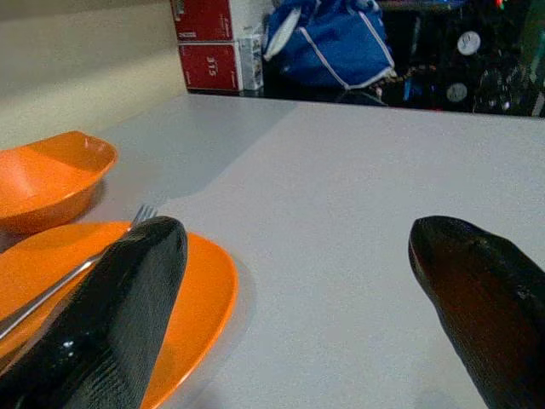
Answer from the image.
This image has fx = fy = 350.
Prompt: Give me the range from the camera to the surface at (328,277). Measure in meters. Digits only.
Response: 0.274

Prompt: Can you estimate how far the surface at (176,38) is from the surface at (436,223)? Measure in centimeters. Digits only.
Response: 83.6

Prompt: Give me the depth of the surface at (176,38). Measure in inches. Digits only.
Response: 31.0

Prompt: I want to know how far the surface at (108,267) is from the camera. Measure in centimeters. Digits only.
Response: 6.8

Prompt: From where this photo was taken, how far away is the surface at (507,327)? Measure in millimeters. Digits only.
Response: 65

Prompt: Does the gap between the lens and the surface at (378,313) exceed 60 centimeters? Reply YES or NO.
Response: NO

